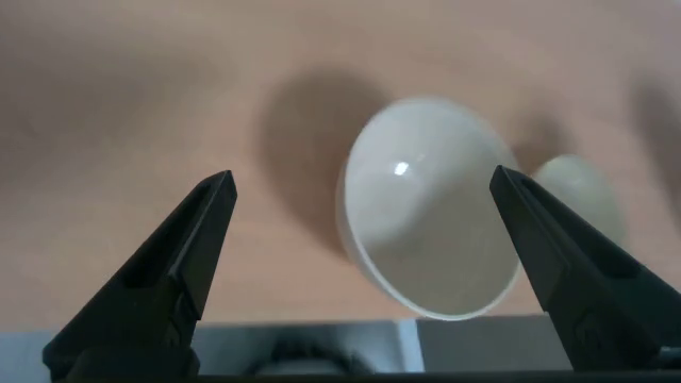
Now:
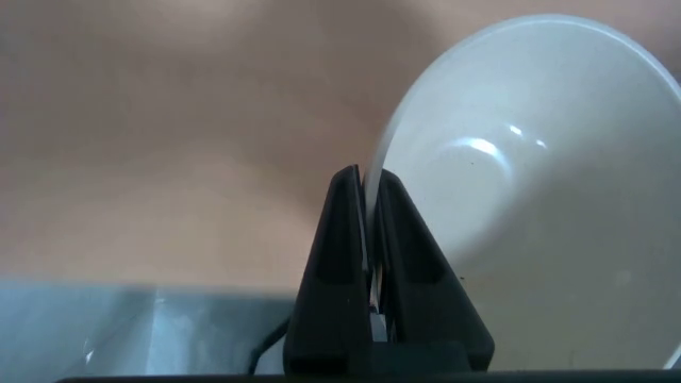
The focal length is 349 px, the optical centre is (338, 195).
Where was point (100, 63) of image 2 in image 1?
[129, 130]
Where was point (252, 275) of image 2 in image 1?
[251, 284]
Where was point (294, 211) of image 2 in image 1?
[279, 234]
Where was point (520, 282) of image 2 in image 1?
[440, 273]
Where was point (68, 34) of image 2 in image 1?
[104, 110]
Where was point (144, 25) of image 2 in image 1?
[161, 102]
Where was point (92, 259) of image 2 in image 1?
hidden
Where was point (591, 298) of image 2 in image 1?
[484, 277]
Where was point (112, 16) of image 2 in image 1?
[137, 96]
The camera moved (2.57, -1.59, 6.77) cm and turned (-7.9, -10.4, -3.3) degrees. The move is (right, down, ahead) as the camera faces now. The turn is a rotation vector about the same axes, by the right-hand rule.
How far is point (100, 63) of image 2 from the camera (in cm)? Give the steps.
In image 1: (129, 130)
Lens distortion: small
Without the rotation = (129, 130) rotated by (7.9, 10.4, 3.3) degrees = (207, 77)
Shift in x = 207 - 100 = 107 px
Pixels from centre = 207 - 338 = -131 px
Depth = (focal length * move right - pixels from centre * move ahead) / shift = (349 * 2.57 - (-131) * 6.77) / 107 = (896.93 - (-886.87)) / 107 = 1783.8 / 107 = 16.7 cm
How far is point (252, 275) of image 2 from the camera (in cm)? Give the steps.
In image 1: (251, 284)
Lens distortion: small
Without the rotation = (251, 284) rotated by (7.9, 10.4, 3.3) degrees = (314, 229)
Shift in x = 314 - 252 = 62 px
Pixels from centre = 314 - 338 = -24 px
Depth = (focal length * move right - pixels from centre * move ahead) / shift = (349 * 2.57 - (-24) * 6.77) / 62 = (896.93 - (-162.48)) / 62 = 1059.41 / 62 = 17.1 cm
